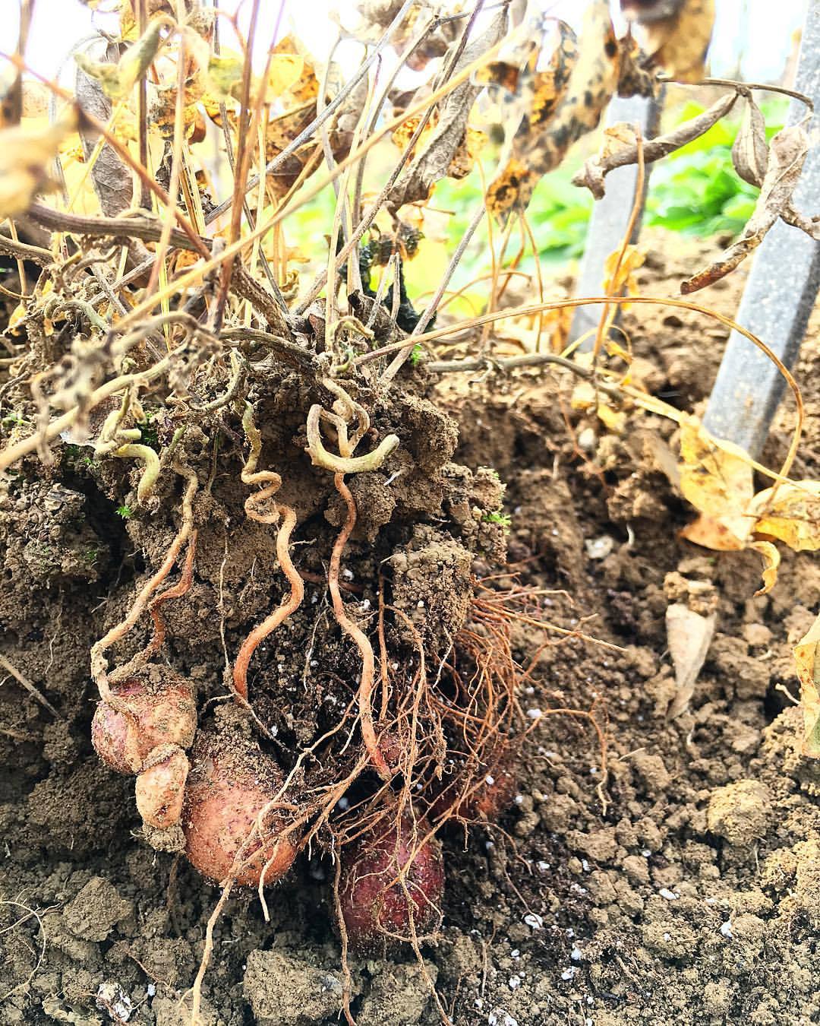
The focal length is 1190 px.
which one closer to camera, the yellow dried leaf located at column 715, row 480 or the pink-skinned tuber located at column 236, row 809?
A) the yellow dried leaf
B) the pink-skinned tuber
B
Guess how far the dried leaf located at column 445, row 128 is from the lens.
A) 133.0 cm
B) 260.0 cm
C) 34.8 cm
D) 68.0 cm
C
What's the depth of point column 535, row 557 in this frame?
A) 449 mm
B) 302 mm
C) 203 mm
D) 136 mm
A
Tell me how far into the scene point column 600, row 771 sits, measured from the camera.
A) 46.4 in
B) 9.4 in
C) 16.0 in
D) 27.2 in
C
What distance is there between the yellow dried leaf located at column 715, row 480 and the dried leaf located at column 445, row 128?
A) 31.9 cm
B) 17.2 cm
B
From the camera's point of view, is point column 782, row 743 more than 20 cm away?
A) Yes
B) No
A
